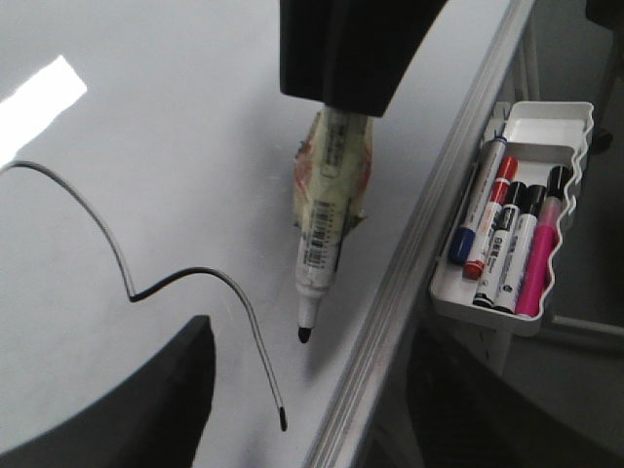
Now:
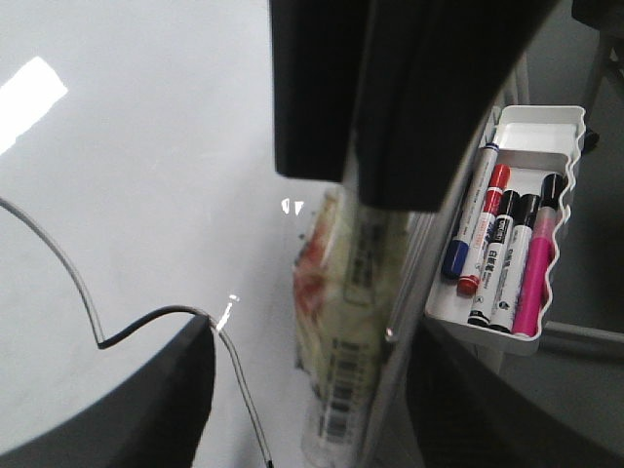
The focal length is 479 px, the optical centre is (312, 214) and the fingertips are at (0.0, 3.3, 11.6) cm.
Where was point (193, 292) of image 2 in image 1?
[215, 253]
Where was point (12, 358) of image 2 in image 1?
[52, 306]
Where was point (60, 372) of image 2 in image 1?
[97, 320]
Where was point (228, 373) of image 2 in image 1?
[245, 328]
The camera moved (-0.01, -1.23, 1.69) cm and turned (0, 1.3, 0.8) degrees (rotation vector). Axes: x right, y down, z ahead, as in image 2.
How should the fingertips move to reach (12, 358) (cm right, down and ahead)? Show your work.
Same point in image 1: (52, 306)
Lens distortion: small
Corrected for the turn = (52, 306) rotated by (0, -1.3, -0.8) degrees = (39, 311)
Disparity in y = 311 - 358 = -47 px
Pixels from centre = 311 - 214 = 97 px
Depth = (focal length × move down - pixels from centre × move ahead) / disparity = (479 × (-1.23) - 97 × 1.69) / (-47) = (-589.17 - 163.93) / (-47) = -753.1 / (-47) = 16.0 cm
Right of the camera ≈ -9.9 cm
Down from the camera ≈ 4.7 cm
Offset = (right, down, depth) - fingertips = (-9.9, 4.7, 16.0) - (0.0, 3.3, 11.6) = (-9.9, 1.4, 4.4) cm
If I closed now, would that point be between the fingertips? no
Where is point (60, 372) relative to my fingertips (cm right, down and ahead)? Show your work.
Same point in image 1: (97, 320)
Lens distortion: small
Corrected for the turn = (97, 320) rotated by (0, -1.3, -0.8) degrees = (85, 324)
Disparity in y = 324 - 372 = -48 px
Pixels from centre = 324 - 214 = 110 px
Depth = (focal length × move down - pixels from centre × move ahead) / disparity = (479 × (-1.23) - 110 × 1.69) / (-48) = (-589.17 - 185.9) / (-48) = -775.07 / (-48) = 16.1 cm
Right of the camera ≈ -8.3 cm
Down from the camera ≈ 5.2 cm
Offset = (right, down, depth) - fingertips = (-8.3, 5.2, 16.1) - (0.0, 3.3, 11.6) = (-8.3, 1.9, 4.5) cm
If I closed now, would that point be between the fingertips? no
